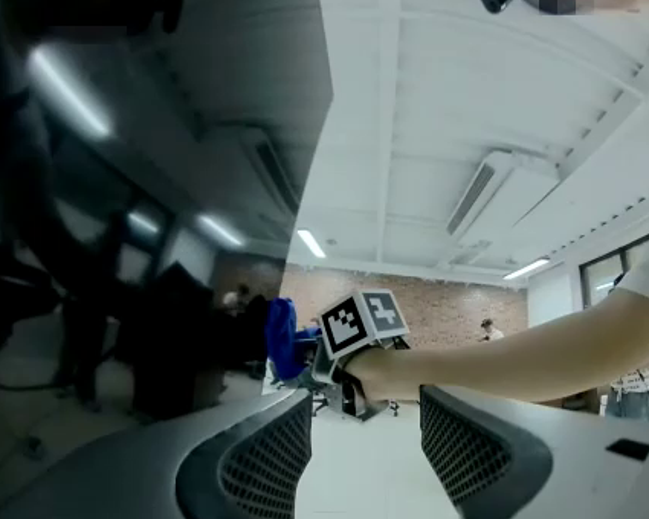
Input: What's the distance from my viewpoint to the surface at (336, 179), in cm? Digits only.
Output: 267.7
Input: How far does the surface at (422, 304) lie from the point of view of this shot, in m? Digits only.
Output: 3.904
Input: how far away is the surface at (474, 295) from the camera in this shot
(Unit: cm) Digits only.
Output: 371.2
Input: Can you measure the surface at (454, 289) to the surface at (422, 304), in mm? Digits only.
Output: 709
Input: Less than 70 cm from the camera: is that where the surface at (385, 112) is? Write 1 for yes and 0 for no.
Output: 0
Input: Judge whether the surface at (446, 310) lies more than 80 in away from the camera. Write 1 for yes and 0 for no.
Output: 1
